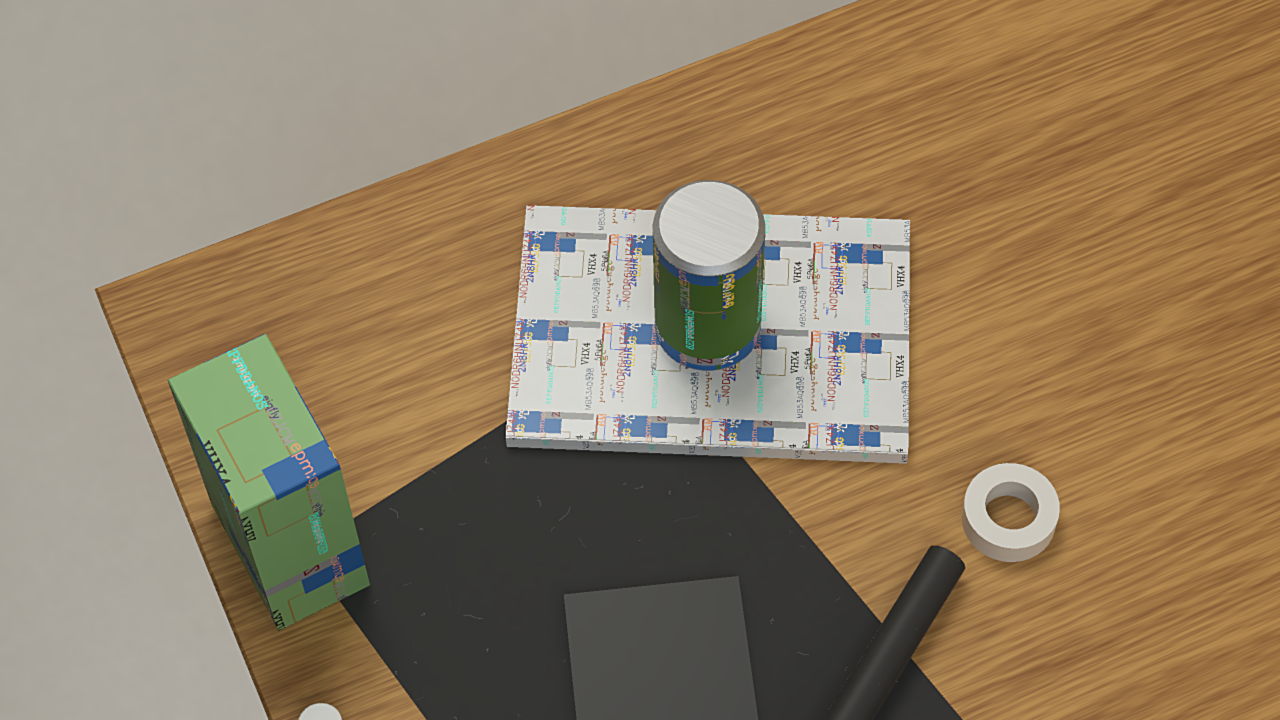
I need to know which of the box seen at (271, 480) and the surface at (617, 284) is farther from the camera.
surface at (617, 284)
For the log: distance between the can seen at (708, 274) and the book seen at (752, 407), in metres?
0.12
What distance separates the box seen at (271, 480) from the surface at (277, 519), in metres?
0.03
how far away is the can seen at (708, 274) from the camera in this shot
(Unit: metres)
1.54
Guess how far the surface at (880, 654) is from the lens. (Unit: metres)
1.54
